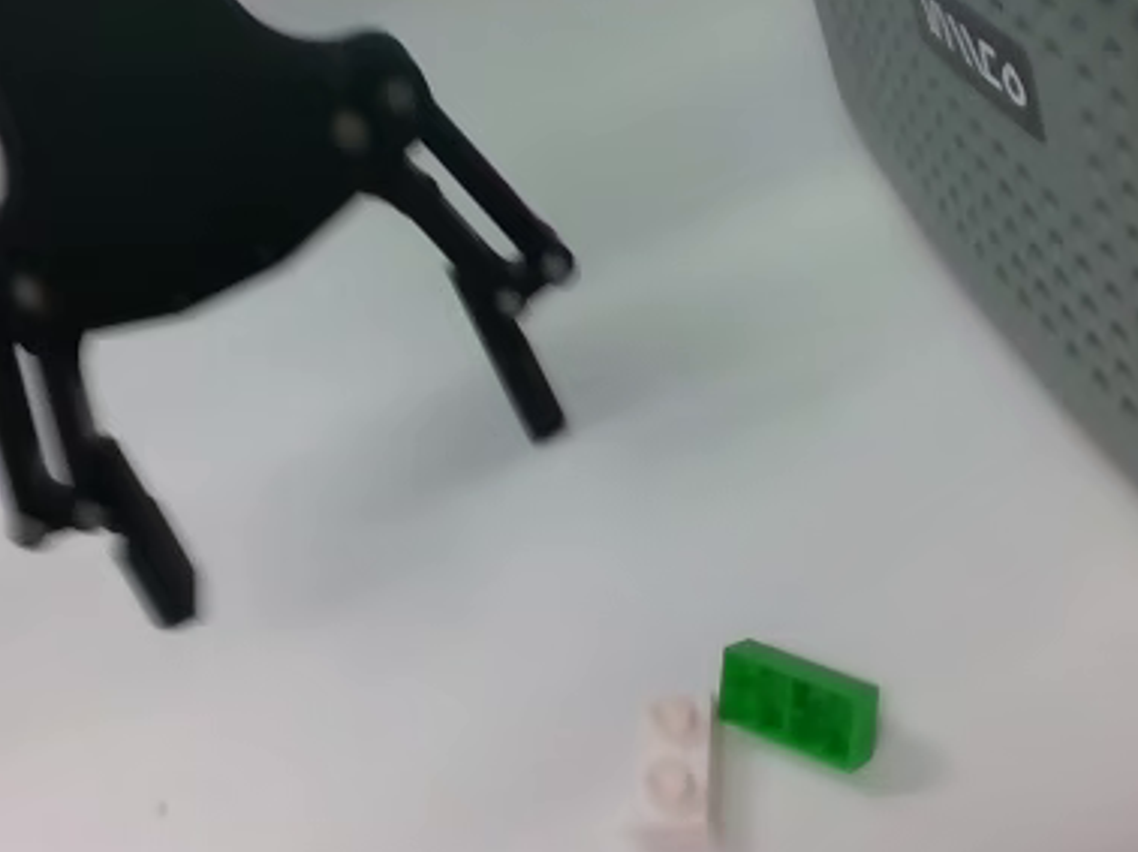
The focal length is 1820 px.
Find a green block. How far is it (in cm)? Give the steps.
Position in the image: (790, 699)
Edges: (723, 677), (875, 734)
Span in the image = √((875 − 723)² + (734 − 677)²) = 162 px
Physical span ≈ 3.3 cm
Distance = focal length × physical span / span in the image = 1820 × 3.3 / 162 = 37.1 cm
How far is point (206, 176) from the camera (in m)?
0.36
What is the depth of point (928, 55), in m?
0.40
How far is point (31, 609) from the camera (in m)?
0.48
